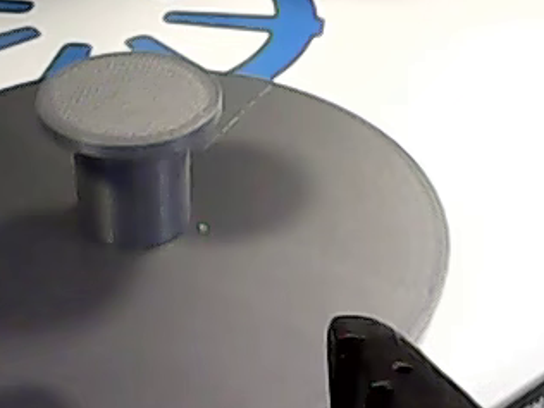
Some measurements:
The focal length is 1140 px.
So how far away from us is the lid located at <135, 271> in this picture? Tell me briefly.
The camera sees the lid located at <135, 271> at a depth of 15.9 cm.
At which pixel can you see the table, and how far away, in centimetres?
<534, 116>, 20.7 cm
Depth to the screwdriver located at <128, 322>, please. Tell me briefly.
I don't see any screwdriver in this image.
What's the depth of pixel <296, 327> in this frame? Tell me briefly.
The depth of pixel <296, 327> is 15.1 cm.
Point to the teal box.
I can't spot any teal box.
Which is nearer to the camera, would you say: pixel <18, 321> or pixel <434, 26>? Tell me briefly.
Depth-wise, of pixel <18, 321> and pixel <434, 26>, the nearer is pixel <18, 321>.
